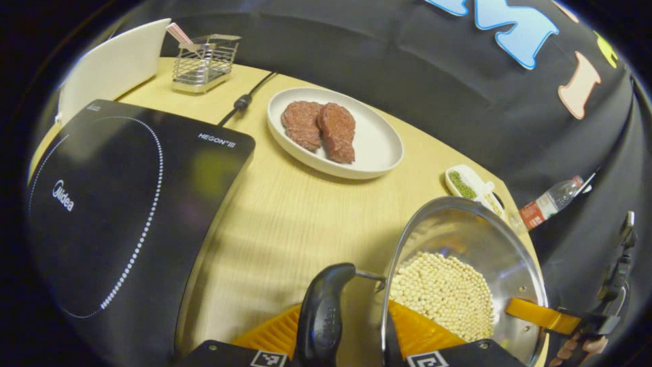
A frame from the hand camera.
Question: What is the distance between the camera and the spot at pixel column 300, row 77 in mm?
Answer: About 470mm from the camera.

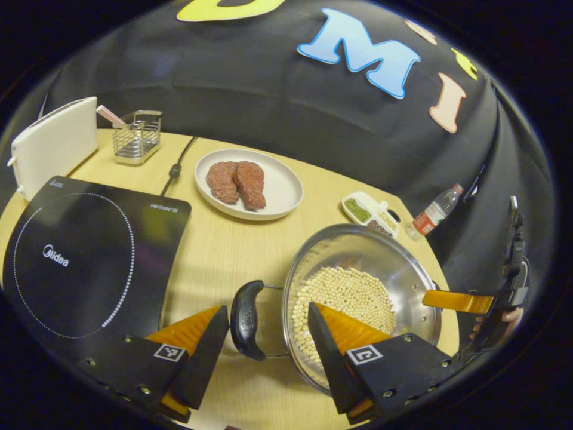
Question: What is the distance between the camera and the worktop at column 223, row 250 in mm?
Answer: About 245mm from the camera.

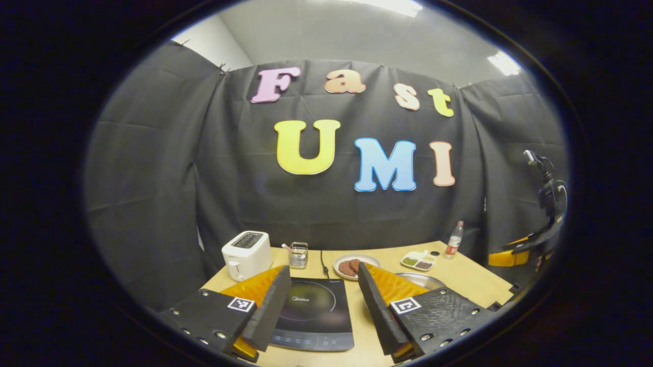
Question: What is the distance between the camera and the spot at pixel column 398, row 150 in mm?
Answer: About 840mm from the camera.

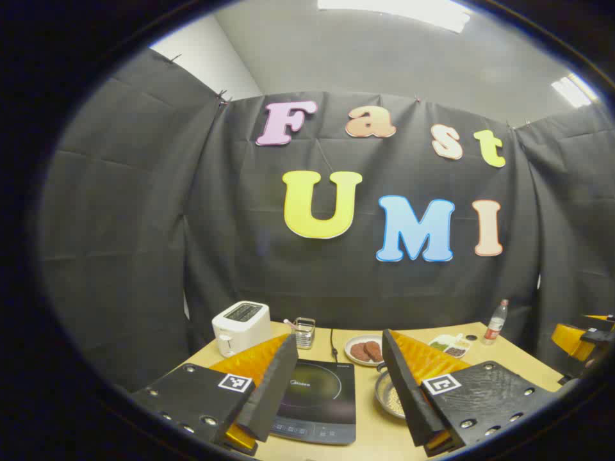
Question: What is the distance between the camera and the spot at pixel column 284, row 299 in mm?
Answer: About 896mm from the camera.

